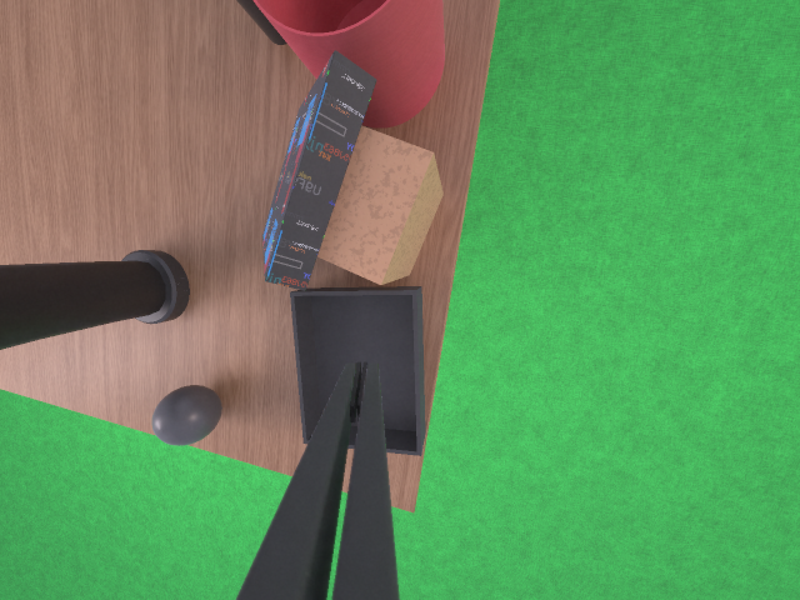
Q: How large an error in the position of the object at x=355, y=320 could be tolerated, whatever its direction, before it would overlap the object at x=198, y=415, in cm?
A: 12 cm
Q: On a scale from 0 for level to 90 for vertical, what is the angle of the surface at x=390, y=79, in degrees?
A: 89°
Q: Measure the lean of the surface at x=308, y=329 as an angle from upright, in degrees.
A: 2°
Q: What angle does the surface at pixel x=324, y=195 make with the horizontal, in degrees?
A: 39°
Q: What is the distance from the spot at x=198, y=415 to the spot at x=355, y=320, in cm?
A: 21 cm
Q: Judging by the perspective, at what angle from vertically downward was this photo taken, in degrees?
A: 14°
